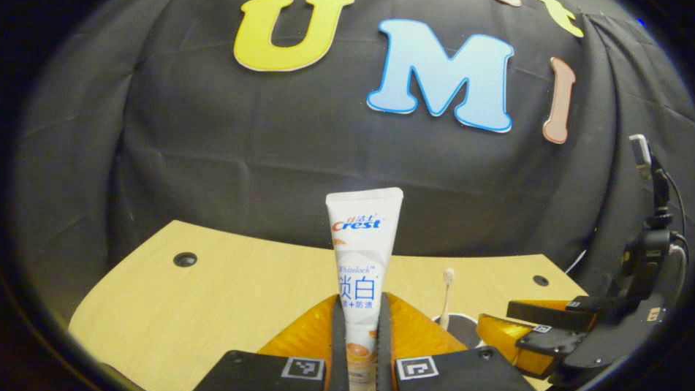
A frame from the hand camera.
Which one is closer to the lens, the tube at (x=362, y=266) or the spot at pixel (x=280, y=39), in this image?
The tube at (x=362, y=266).
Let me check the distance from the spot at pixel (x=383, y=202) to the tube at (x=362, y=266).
About 3.7 cm.
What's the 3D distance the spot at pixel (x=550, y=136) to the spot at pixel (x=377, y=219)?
About 82.2 cm.
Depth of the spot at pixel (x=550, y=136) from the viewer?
About 53.6 cm.
